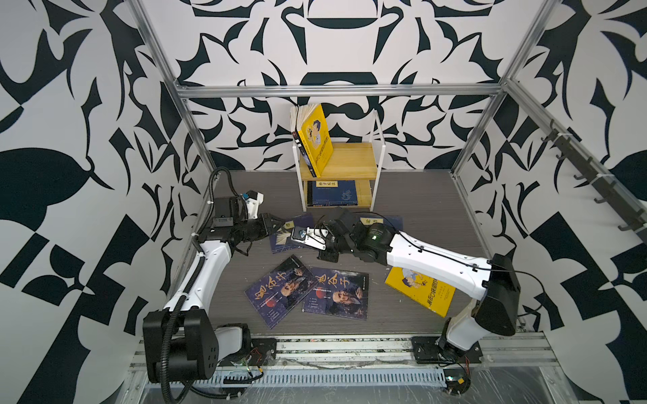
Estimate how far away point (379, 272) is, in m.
0.91
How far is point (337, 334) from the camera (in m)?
0.80
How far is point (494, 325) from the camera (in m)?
0.46
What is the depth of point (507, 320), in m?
0.43
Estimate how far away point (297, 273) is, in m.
0.89
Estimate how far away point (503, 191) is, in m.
0.96
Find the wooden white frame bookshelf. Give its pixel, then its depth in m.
(350, 176), 0.942 m
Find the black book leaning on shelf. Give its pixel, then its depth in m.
(296, 134), 0.785 m
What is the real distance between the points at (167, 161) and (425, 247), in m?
0.91
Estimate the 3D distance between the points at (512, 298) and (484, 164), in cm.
76.3
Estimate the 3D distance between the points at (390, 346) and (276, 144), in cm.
90.9
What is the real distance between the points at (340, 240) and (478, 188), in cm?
82.5
